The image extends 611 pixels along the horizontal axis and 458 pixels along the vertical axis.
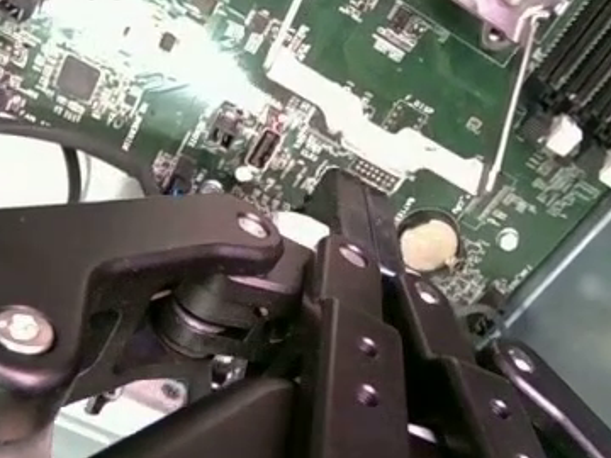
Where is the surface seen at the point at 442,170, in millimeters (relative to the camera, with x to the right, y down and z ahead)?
(44, -19, 218)

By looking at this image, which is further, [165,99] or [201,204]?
[165,99]

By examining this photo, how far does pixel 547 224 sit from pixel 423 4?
0.281 feet

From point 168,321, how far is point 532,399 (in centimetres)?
6.1

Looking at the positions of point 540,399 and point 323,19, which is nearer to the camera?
point 540,399

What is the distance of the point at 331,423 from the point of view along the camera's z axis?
0.074 m

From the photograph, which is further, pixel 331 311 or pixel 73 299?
pixel 331 311

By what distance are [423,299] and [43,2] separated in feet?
0.465

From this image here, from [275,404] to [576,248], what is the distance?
0.169 meters

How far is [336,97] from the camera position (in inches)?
8.15

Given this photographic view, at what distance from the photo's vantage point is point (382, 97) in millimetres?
207

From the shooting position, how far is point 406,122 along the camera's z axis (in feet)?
0.691

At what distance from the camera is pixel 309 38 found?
0.198m

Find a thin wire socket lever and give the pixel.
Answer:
[518, 85]

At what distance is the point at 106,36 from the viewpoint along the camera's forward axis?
0.652ft

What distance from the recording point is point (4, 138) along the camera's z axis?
0.228m

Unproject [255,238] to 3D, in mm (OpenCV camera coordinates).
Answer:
(-8, 2, 112)

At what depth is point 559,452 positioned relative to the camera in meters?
0.105
